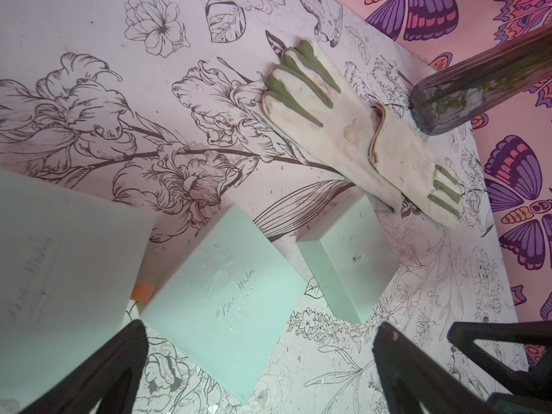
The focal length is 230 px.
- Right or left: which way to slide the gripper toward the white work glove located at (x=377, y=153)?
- Right.
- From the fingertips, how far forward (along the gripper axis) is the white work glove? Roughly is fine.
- Approximately 264 mm.
